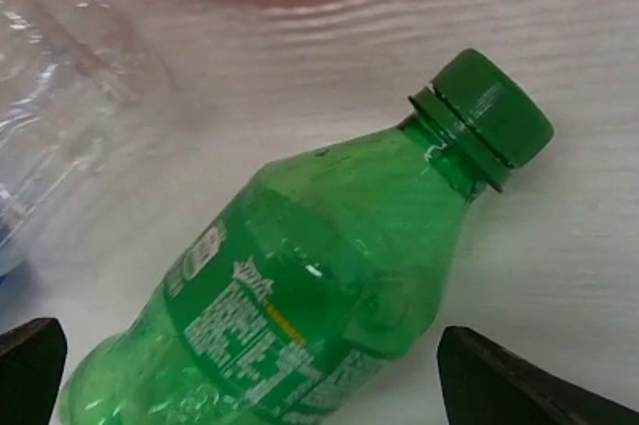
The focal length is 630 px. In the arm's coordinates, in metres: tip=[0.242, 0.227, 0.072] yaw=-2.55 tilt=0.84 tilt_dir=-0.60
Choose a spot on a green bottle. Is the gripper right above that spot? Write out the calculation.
Green bottle: at (313, 280)
Spot straight below the gripper: (250, 344)
Error right in the image ≈ 0.016 m
Error up in the image ≈ 0.016 m
Image right, in the arm's axes = (cos(yaw), sin(yaw)) = (cos(-2.55), sin(-2.55)) = (-0.830, -0.558)
Image up, in the arm's axes = (-sin(yaw), cos(yaw)) = (0.558, -0.830)
Move = error right × image right + error up × image up = 0.016 × (-0.830, -0.558) + 0.016 × (0.558, -0.830) = (-0.004, -0.022) m
Target = tip + move = (0.242, 0.227) + (-0.004, -0.022) = (0.238, 0.205) m
Length of the move = √((-0.004)² + (-0.022)²) = 0.022 m
Lined up (within 0.02 m)? 0.022 ≥ 0.02, so no
